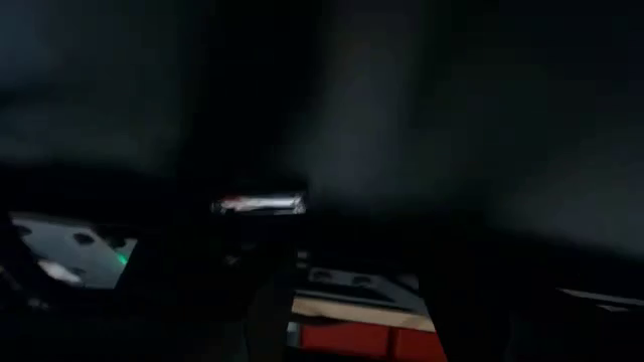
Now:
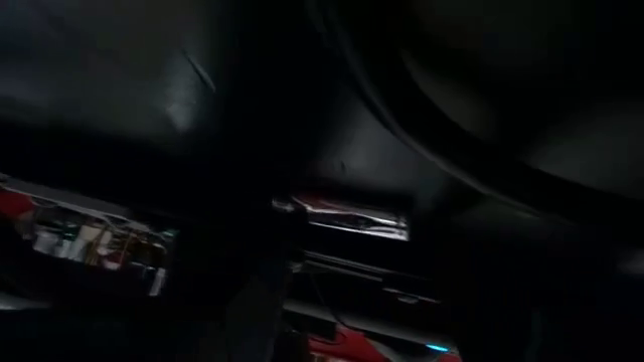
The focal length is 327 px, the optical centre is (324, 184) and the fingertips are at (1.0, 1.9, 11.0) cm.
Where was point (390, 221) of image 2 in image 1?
[289, 203]
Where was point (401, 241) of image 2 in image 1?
[299, 216]
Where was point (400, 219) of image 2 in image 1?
[296, 199]
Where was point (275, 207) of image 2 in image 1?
[212, 212]
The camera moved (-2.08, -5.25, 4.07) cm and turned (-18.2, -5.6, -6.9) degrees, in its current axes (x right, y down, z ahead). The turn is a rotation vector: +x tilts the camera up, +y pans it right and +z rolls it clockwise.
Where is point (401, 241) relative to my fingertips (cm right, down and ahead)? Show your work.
Match in image 1: (299, 216)
Lens distortion: small
With the camera's turn undone = (299, 216) rotated by (18.2, 5.6, 6.9) degrees = (334, 110)
Parallax in y = 110 - 241 = -131 px
Pixels from centre = 110 - 184 = -74 px
Depth = (focal length · move down - pixels from centre · move ahead) / parallax = (327 · (-5.25) - (-74) · 4.07) / (-131) = (-1716.75 - (-301.18)) / (-131) = -1415.57 / (-131) = 10.8 cm
Right of the camera = (x - centre x) · depth / focal length = (401 - 324) · 10.8 / 327 = 2.5 cm
Down from the camera = (y - centre y) · depth / focal length = (241 - 184) · 10.8 / 327 = 1.9 cm
Offset = (right, down, depth) - fingertips = (2.5, 1.9, 10.8) - (1.0, 1.9, 11.0) = (1.5, 0.0, -0.2) cm
Between the fingers? yes
